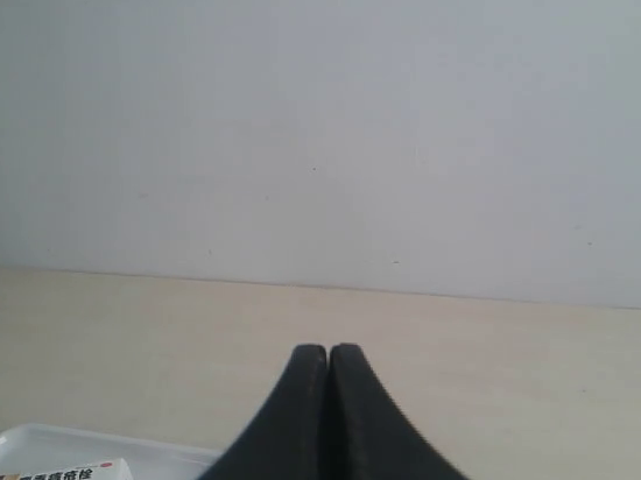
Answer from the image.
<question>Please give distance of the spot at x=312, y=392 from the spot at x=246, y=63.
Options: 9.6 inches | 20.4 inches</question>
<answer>20.4 inches</answer>
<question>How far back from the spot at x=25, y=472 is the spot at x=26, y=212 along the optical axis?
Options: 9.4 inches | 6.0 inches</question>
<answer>9.4 inches</answer>
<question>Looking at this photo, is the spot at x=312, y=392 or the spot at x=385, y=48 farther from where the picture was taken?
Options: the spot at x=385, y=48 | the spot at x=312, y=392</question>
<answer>the spot at x=385, y=48</answer>
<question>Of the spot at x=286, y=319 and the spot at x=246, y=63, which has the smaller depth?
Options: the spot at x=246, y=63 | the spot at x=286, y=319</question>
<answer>the spot at x=246, y=63</answer>
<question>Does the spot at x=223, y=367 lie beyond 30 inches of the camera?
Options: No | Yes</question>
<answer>No</answer>
